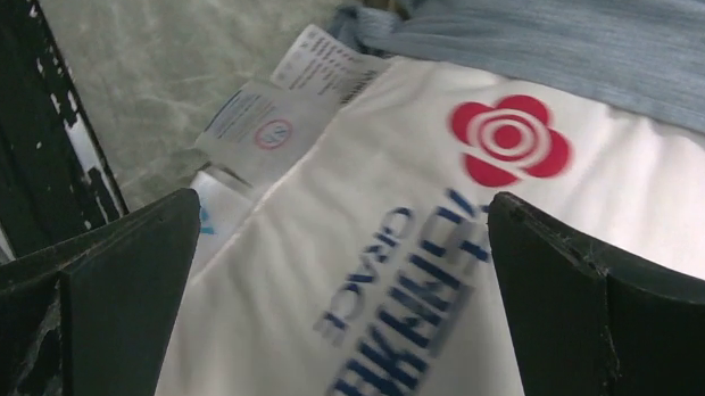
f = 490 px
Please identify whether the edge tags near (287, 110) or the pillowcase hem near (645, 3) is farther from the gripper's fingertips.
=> the pillowcase hem
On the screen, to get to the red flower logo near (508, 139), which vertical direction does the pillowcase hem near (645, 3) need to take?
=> down
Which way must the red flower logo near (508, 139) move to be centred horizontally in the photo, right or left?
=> left
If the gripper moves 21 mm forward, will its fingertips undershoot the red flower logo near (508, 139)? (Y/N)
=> Y
